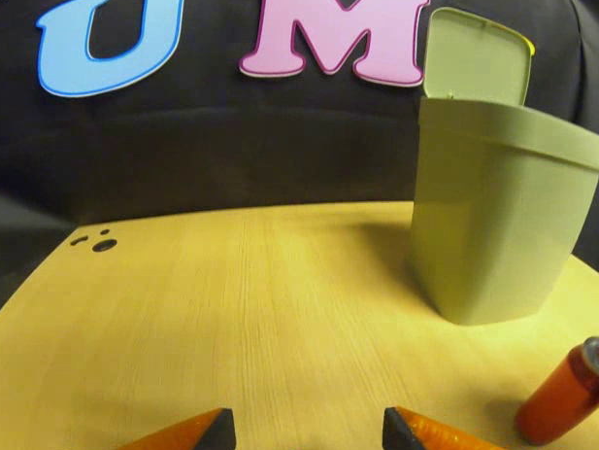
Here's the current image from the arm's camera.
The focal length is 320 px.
How much is the distance from the point at (148, 346) to the pale green bin at (502, 209)? Answer in centimetres.

40.5 cm.

quick check: the point at (166, 224) or the wooden table at (226, 307) closer to cam?

The wooden table at (226, 307).

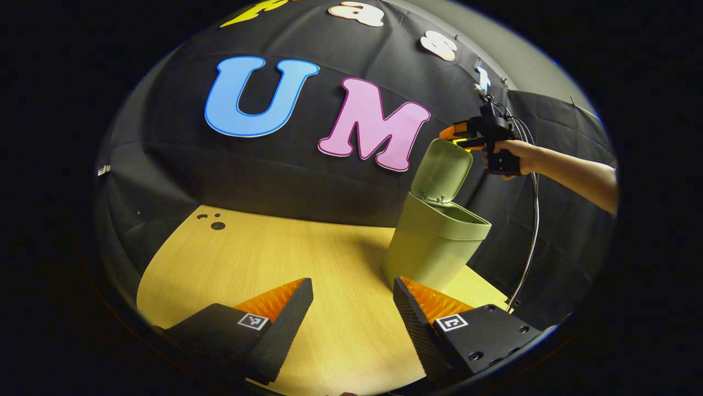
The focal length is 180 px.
How much is the distance from the point at (459, 210) to the pale green bin at (434, 250)? Answer in centimetres.

22.6 cm.

quick check: the point at (328, 143) or the wooden table at (247, 258) closer to cam?

The wooden table at (247, 258).

